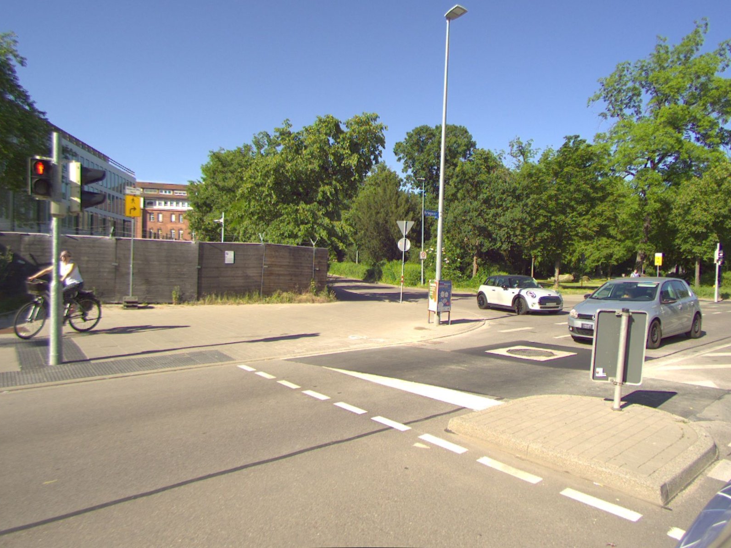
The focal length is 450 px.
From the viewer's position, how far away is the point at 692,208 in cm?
3215

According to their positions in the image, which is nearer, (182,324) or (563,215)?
(182,324)

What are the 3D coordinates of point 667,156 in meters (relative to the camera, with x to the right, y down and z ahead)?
(28.45, -10.68, 42.43)

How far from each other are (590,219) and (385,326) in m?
25.9

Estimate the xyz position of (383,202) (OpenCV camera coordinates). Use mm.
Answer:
(1947, -7574, 49644)

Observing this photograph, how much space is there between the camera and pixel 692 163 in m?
39.5

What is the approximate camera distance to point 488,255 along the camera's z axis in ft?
134

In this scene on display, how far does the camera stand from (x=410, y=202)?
50936mm

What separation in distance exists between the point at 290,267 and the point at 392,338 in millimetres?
8374

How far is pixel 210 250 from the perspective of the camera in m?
16.0

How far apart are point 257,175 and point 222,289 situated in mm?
5555

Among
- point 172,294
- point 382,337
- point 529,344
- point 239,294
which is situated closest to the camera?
point 529,344

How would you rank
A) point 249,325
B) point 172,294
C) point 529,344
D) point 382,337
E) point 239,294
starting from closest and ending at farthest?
point 529,344 < point 382,337 < point 249,325 < point 172,294 < point 239,294

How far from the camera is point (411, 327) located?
12.1 m

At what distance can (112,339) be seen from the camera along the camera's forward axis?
29.7 feet

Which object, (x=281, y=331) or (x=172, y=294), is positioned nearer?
(x=281, y=331)

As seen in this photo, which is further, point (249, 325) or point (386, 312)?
point (386, 312)

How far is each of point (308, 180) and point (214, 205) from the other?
71.7 ft

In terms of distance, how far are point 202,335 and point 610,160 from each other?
3908 cm

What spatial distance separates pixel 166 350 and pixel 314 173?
12.8 metres

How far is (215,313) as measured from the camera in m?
13.4

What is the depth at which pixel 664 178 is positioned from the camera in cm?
3587

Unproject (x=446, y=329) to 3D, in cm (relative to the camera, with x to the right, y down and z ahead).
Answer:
(213, 141, 1195)
